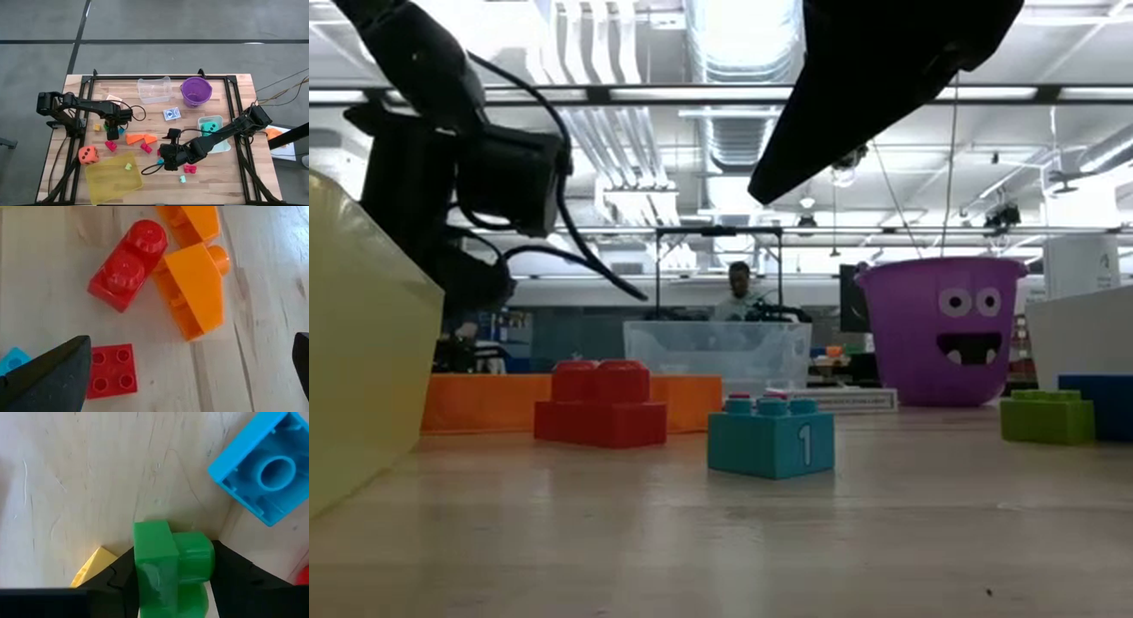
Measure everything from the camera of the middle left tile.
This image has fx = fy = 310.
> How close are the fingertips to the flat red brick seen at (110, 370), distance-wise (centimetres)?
It's 10.1cm.
